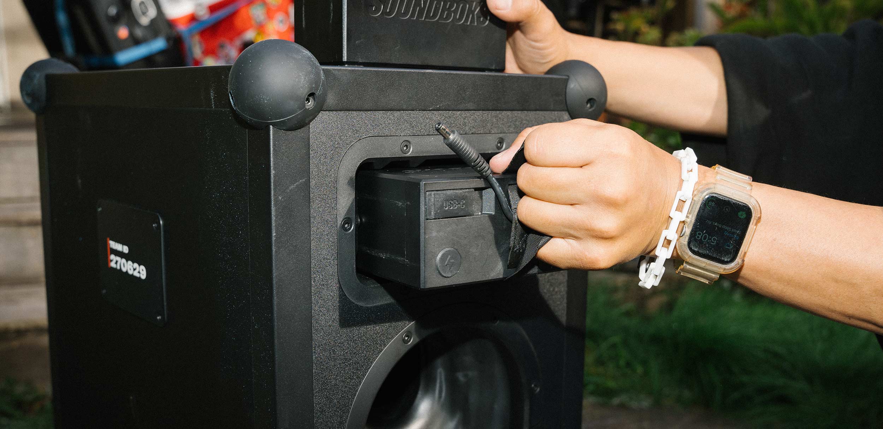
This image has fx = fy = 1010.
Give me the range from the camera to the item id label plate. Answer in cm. ~69.7 cm
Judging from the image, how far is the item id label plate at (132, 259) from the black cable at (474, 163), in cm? ~26.8 cm
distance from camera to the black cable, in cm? ~57.8 cm
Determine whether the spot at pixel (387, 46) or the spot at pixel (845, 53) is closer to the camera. the spot at pixel (387, 46)
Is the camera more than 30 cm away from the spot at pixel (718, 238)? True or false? true
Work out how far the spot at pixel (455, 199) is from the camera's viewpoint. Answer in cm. ~57.6 cm
